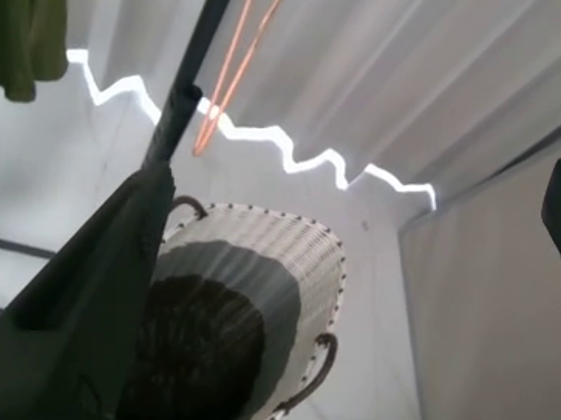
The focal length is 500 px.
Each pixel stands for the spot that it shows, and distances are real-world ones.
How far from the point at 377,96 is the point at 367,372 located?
0.77 m

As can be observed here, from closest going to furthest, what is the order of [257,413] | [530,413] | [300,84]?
1. [257,413]
2. [530,413]
3. [300,84]

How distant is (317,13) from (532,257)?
79.6 centimetres

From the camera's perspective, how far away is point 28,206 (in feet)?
3.90

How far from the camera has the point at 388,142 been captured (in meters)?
1.54

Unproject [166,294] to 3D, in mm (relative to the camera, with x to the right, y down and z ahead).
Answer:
(-243, 181, 1123)

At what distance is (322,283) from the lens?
3.105 ft

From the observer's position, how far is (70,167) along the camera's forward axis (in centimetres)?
127.7

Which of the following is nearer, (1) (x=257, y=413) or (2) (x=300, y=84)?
(1) (x=257, y=413)

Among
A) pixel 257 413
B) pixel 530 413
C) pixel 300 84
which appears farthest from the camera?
pixel 300 84

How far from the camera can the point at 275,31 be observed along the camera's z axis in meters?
1.25

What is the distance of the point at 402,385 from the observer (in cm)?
139.7

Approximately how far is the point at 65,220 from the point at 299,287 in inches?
23.12

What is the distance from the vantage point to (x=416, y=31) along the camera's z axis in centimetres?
118.0

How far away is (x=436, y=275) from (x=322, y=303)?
674 mm

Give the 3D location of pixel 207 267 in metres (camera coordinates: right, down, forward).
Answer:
(-0.152, 0.123, 1.105)

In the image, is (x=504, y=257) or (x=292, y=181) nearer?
(x=504, y=257)

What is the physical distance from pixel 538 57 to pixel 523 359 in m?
0.74

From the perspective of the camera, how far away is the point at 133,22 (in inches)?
49.59

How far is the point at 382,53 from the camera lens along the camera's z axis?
1.25m

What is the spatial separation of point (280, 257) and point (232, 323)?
0.24 m

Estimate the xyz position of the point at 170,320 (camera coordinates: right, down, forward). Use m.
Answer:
(-0.246, 0.251, 1.186)

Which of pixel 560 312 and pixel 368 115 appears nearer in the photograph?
pixel 560 312
